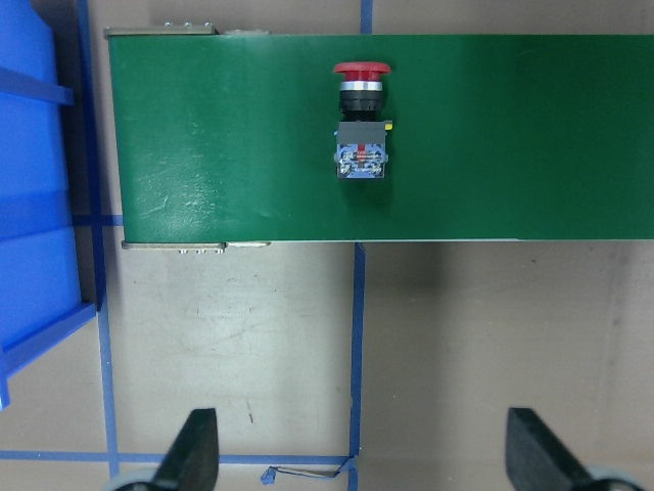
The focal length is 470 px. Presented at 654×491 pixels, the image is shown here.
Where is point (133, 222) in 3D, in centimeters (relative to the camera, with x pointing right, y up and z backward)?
(-15.0, 1.9, -36.1)

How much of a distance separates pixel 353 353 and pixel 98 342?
0.242 m

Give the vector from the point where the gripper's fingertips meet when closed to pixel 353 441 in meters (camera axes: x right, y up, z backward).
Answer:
(0.011, -0.134, -0.309)

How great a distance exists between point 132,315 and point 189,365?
0.072m

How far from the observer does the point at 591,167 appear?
35.6 centimetres

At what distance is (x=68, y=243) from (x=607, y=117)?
1.478 feet

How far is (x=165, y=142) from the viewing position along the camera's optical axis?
352 mm

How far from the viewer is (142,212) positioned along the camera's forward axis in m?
0.360

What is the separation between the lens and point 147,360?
1.487ft

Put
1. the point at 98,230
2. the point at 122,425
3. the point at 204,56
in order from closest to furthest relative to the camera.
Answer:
the point at 204,56
the point at 98,230
the point at 122,425

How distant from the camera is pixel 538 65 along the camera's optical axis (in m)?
0.344

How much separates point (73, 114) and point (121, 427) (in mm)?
298

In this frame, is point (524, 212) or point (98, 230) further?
point (98, 230)

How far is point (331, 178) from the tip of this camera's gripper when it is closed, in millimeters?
225

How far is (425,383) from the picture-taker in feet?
1.505

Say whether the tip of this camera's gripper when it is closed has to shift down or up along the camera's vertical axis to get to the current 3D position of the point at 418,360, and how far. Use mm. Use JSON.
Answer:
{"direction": "down", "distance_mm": 51}

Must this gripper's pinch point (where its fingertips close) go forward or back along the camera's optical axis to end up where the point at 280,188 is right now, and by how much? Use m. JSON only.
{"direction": "forward", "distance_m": 0.198}

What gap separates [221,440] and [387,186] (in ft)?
0.988

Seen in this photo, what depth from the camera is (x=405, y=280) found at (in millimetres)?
441

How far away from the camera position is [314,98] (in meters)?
0.347

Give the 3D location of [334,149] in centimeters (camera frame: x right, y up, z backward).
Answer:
(0.4, 7.3, -35.3)

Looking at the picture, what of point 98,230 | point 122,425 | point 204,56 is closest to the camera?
point 204,56

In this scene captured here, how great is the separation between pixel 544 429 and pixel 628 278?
0.385 metres

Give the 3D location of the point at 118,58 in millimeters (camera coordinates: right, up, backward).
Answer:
(-152, 135, -339)

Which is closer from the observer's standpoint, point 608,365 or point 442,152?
point 442,152

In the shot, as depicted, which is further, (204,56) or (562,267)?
(562,267)

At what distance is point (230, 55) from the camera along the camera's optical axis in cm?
34.1
